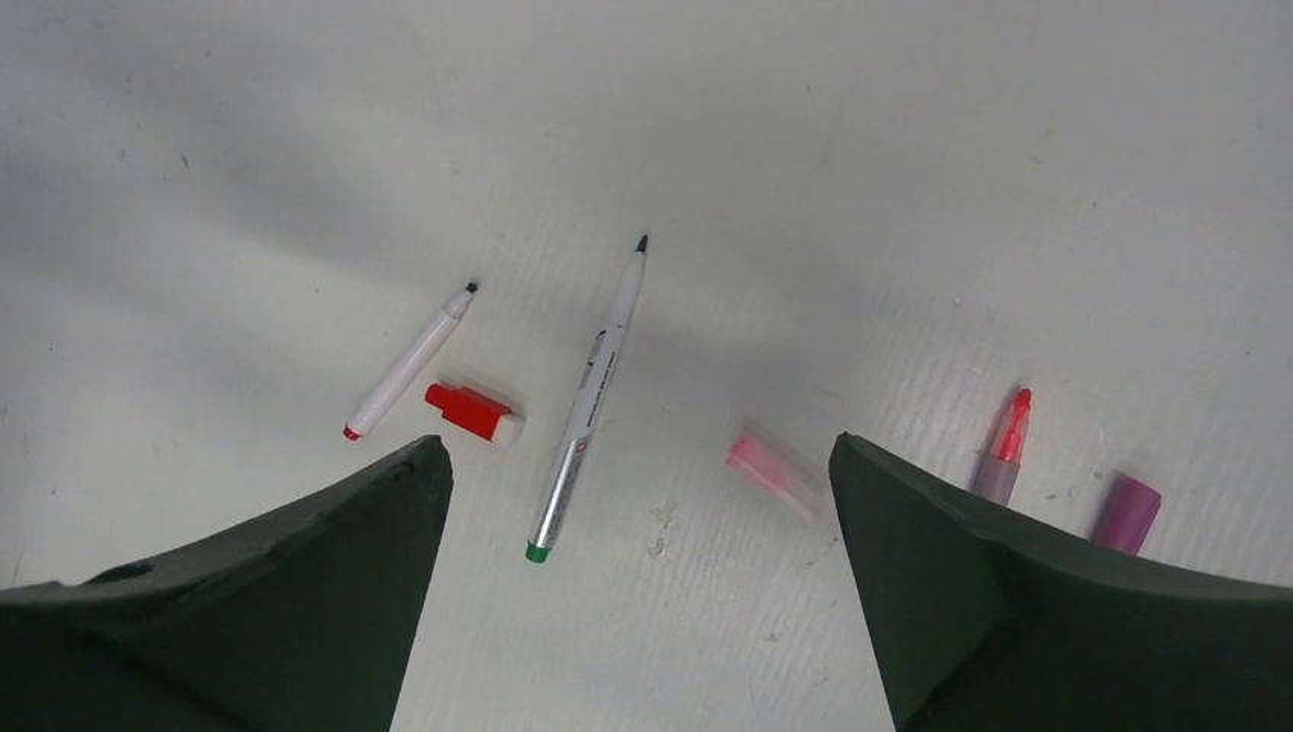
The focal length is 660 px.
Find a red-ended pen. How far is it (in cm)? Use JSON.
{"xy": [999, 471], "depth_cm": 22.5}
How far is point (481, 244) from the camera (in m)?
0.266
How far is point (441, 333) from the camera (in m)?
0.268
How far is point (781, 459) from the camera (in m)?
0.245
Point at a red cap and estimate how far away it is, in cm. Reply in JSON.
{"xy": [464, 404], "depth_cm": 26.2}
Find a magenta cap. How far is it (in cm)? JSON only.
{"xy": [1133, 502], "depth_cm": 21.8}
